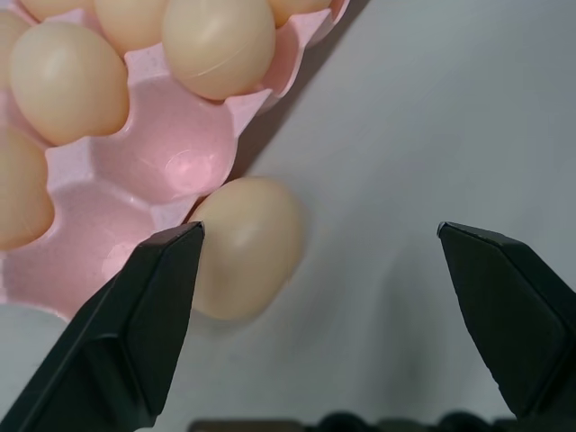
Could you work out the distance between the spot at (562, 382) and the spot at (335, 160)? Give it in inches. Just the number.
4.1
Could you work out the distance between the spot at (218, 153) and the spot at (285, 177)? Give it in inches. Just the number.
1.2
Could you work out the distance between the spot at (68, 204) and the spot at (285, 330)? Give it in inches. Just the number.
3.2
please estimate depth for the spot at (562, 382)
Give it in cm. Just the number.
6.1
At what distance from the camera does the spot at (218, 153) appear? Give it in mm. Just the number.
131
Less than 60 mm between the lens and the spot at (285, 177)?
No.
